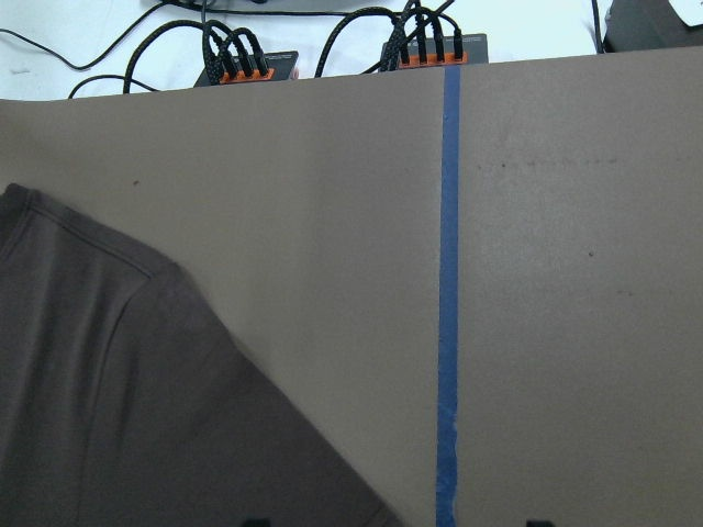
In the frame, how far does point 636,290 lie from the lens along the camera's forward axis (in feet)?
0.874

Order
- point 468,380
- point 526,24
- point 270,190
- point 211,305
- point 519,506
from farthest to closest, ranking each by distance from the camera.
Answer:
point 526,24
point 270,190
point 211,305
point 468,380
point 519,506

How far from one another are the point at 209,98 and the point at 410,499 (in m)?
0.298

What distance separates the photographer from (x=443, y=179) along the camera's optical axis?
1.024 feet

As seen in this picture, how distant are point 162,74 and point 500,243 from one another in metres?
0.423

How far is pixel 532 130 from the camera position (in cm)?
31.3

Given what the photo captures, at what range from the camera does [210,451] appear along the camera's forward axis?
0.275 metres

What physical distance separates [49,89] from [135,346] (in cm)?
41.1

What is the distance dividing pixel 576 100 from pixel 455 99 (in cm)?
7.4

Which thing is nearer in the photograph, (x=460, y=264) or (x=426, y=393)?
(x=426, y=393)

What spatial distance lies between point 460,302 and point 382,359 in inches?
2.10

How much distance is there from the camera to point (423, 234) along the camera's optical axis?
0.301 m

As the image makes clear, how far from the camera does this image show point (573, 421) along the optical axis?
248 millimetres

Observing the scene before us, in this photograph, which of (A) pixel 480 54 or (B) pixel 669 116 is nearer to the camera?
(B) pixel 669 116

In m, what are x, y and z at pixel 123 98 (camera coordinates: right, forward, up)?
(-0.176, 0.389, 0.126)

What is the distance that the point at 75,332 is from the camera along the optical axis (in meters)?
0.317

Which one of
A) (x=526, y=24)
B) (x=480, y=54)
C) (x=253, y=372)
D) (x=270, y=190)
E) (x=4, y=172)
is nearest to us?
(x=253, y=372)

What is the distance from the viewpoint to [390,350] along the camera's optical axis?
0.278 metres

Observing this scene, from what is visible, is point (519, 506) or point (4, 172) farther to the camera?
point (4, 172)

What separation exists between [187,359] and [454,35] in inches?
12.94

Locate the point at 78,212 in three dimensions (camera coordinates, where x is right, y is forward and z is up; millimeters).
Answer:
(-192, 356, 35)

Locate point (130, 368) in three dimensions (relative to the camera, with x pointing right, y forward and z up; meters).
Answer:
(-0.131, 0.300, -0.063)

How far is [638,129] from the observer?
0.300 metres
